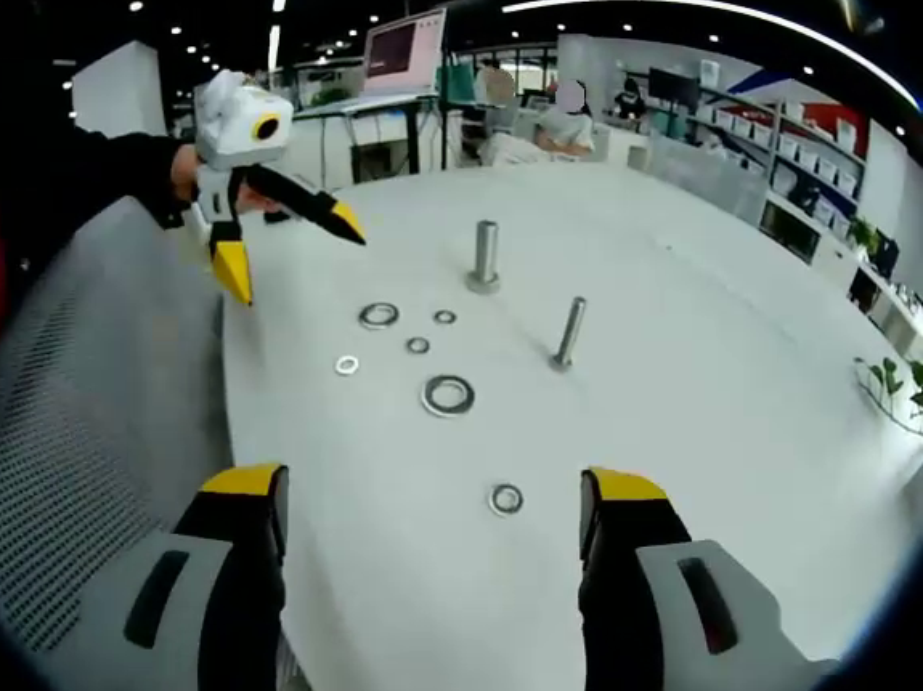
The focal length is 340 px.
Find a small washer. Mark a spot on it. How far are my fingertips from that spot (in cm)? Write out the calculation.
Where the fingertips would meet: at (431, 478), depth ≈ 12.5 cm
Small washer: at (379, 315), depth ≈ 29.7 cm
Forward = object depth - fingertip depth = 29.7 - 12.5 = 17.2 cm
Right of the fingertips ≈ -4.0 cm
Down from the fingertips ≈ -6.9 cm
Distance = √(forward² + right² + down²) = √(17.2² + (-4.0)² + (-6.9)²) = 19.0 cm
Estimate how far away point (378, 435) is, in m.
0.202
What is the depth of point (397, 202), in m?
0.538
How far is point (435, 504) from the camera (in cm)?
16.5
